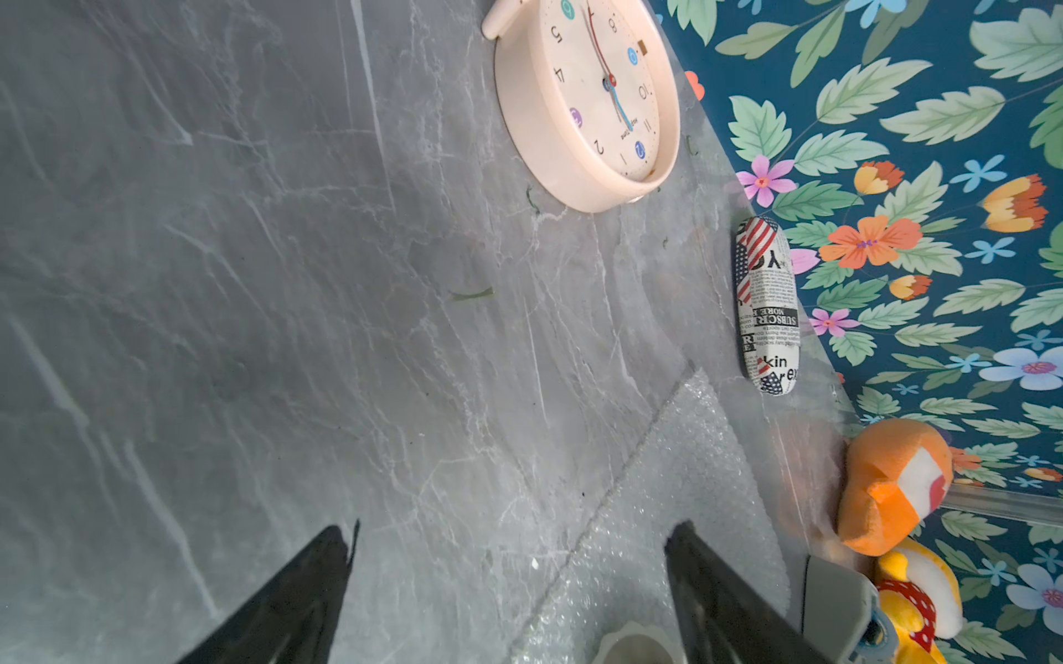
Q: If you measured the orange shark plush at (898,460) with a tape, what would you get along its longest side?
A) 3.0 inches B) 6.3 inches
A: B
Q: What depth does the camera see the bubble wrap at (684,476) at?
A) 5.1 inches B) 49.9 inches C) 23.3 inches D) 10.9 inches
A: D
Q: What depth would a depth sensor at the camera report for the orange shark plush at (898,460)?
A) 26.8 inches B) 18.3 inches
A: B
